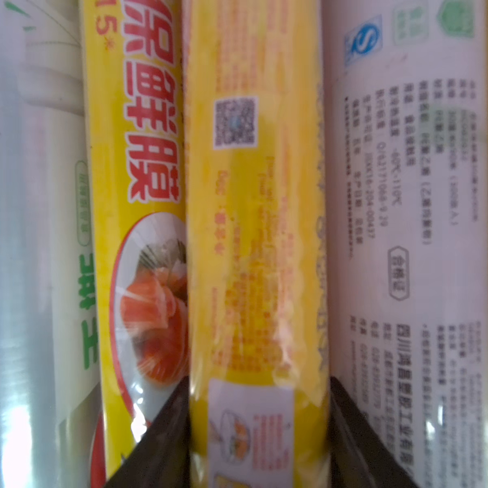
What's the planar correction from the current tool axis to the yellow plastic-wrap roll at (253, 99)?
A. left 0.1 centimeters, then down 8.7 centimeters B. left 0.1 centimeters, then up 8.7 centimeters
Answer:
B
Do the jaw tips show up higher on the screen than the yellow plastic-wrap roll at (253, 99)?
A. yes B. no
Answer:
B
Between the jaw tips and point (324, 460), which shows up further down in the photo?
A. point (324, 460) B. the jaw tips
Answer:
A
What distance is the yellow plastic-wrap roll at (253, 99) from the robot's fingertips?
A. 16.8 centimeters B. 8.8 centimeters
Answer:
B
